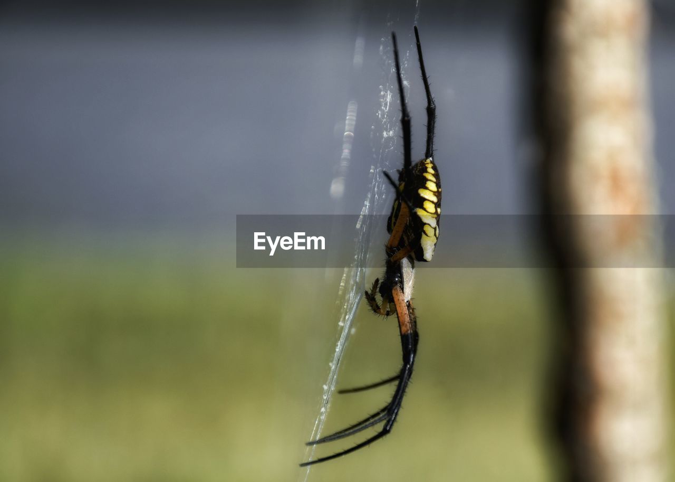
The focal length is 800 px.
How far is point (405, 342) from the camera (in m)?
0.130
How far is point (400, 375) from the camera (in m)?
0.130
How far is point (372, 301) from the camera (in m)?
0.128
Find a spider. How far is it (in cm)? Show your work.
Location: (402, 259)
Opposite edges: (371, 441), (415, 29)
Apparent span = sqrt((415 - 371)^2 + (441 - 29)^2) = 414 px
Physical span: about 6.2 cm
Depth = focal length * physical span / apparent span = 800 * 6.2 / 414 = 12.0 cm
